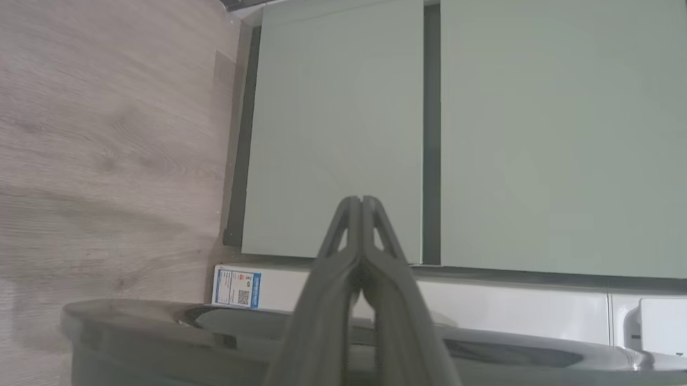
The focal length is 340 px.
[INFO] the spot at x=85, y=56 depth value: 553 mm
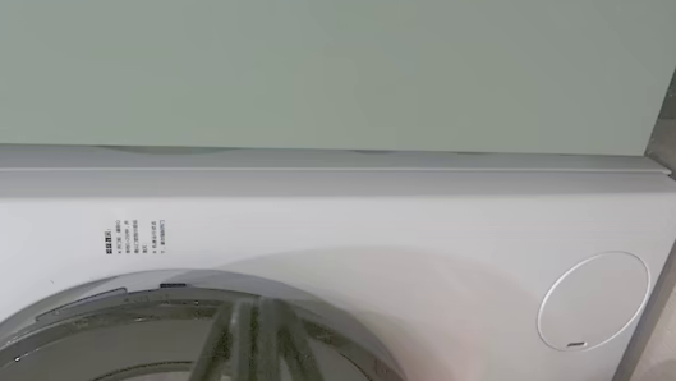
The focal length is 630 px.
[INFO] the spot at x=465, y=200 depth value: 544 mm
